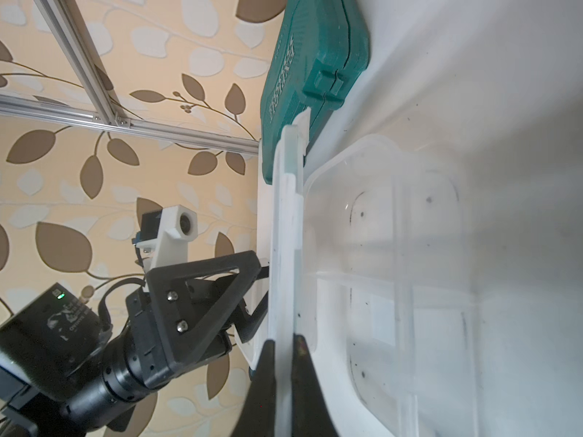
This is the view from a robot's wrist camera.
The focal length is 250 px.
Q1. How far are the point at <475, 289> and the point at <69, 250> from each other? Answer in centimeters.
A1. 79.6 centimeters.

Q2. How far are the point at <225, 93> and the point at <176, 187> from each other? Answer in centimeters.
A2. 29.7 centimeters.

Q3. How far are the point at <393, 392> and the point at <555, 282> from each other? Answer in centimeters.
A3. 12.8 centimeters.

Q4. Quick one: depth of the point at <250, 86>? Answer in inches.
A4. 22.5 inches.

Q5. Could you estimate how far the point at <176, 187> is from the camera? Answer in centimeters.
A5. 71.3 centimeters.

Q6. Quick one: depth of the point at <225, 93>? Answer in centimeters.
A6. 59.0 centimeters.

